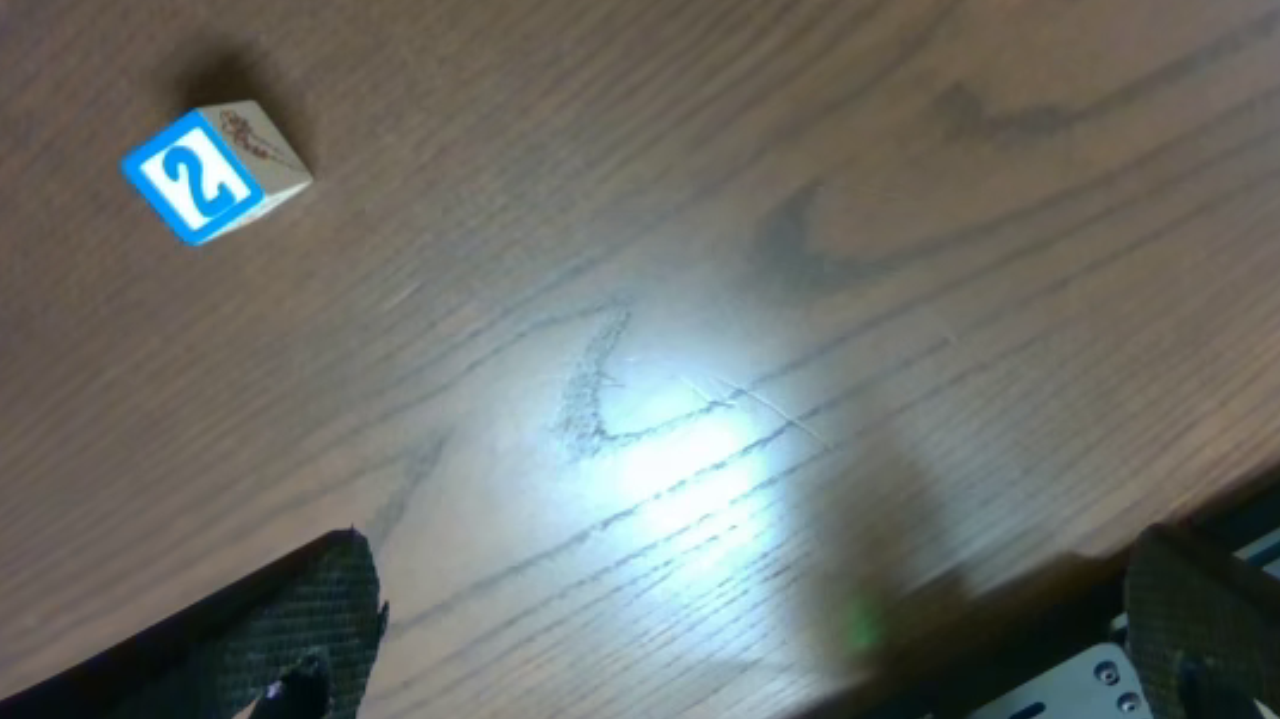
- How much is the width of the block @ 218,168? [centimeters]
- Around 4.1 cm, I'd say.
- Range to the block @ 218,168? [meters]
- Looks like 0.217 m.
